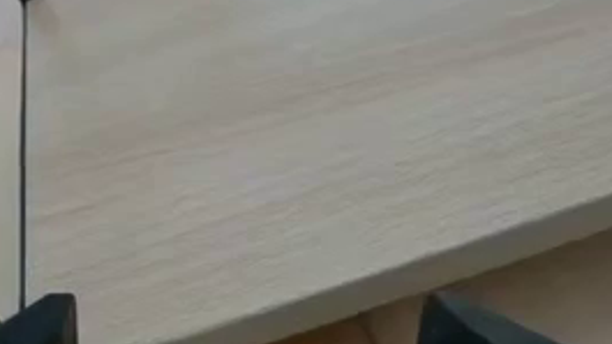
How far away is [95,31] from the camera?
27.8 centimetres

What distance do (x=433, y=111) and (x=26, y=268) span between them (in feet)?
0.380

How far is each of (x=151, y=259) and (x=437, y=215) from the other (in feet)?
0.230

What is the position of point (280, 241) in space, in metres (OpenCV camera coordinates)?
(-0.007, 0.017, 0.184)

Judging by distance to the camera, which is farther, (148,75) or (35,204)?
(148,75)

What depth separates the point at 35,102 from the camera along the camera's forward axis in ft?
0.825

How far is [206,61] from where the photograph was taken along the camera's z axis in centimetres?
24.7

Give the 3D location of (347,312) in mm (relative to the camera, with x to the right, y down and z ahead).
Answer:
(9, 33, 178)

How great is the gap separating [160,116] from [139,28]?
5.7cm

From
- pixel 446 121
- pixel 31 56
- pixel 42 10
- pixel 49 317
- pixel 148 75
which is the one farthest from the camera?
pixel 42 10

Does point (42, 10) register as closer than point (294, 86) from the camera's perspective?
No

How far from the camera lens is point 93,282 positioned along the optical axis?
0.185 meters

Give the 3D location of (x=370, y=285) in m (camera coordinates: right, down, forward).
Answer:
(0.014, 0.026, 0.174)

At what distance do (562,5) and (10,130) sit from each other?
22.7 centimetres

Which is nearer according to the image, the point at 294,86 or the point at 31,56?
the point at 294,86

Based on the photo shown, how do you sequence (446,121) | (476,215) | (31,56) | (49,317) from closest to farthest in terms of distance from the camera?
1. (49,317)
2. (476,215)
3. (446,121)
4. (31,56)

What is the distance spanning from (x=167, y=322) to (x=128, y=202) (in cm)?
4.5

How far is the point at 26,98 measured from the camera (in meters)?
0.255

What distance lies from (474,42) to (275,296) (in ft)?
0.324

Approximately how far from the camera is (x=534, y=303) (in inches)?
8.23

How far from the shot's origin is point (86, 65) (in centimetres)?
26.2

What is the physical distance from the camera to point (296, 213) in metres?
0.189

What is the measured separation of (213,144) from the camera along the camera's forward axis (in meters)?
0.215
